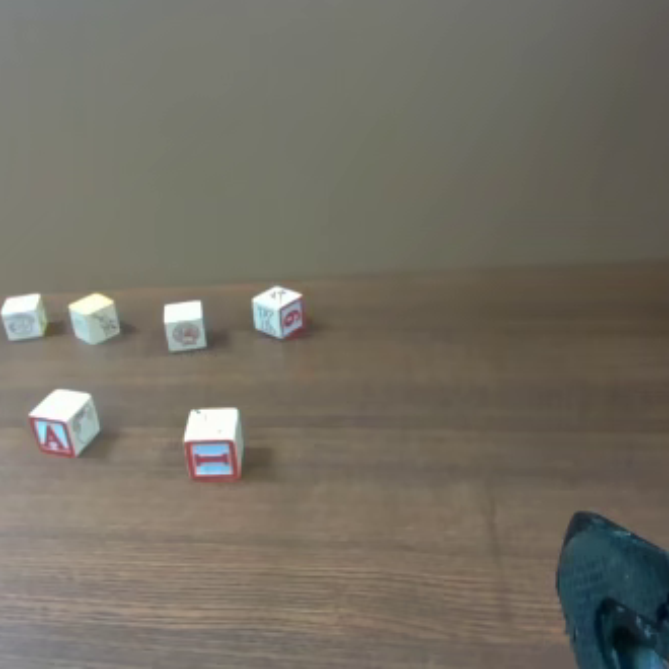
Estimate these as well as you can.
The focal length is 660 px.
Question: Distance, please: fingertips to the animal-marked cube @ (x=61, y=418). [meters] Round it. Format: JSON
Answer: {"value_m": 0.33}

